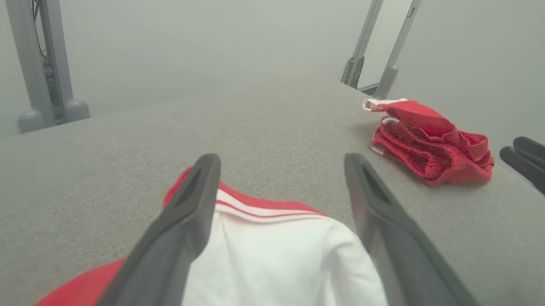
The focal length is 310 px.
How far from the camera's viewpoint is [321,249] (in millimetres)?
157

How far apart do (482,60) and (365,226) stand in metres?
1.105

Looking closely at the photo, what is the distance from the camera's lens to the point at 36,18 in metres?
0.497

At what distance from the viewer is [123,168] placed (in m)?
0.291

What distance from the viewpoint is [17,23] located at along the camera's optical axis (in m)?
0.478

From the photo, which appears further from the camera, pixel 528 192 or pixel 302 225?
pixel 528 192

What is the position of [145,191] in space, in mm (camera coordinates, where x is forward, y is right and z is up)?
(271, -107, -32)

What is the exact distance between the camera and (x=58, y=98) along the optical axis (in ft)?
1.932

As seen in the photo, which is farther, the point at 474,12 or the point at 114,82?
the point at 474,12

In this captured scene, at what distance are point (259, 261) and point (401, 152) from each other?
28.3 centimetres

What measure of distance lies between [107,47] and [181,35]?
150 mm

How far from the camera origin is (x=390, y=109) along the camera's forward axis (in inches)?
14.58

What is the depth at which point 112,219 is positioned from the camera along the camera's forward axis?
243 mm

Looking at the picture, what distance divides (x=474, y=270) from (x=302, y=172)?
18.4cm

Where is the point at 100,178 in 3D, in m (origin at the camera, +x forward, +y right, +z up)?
(0.277, -0.149, -0.022)

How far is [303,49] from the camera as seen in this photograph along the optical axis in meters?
0.978

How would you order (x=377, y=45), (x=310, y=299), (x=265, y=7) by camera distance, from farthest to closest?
(x=377, y=45) > (x=265, y=7) > (x=310, y=299)
